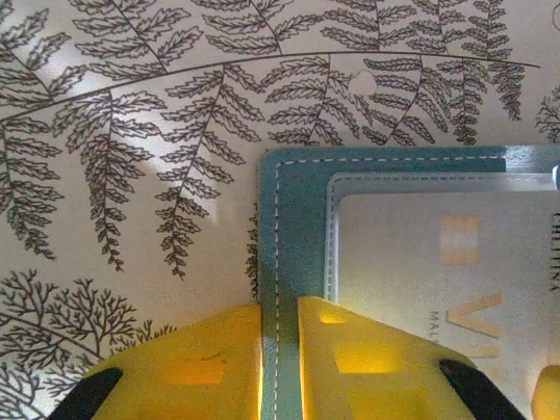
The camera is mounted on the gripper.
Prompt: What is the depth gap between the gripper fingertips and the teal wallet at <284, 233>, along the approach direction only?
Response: 7 mm.

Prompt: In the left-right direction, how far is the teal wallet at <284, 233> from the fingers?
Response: Right: 1 mm.

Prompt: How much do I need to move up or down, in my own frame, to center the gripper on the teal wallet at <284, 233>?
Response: Up: 19 mm.

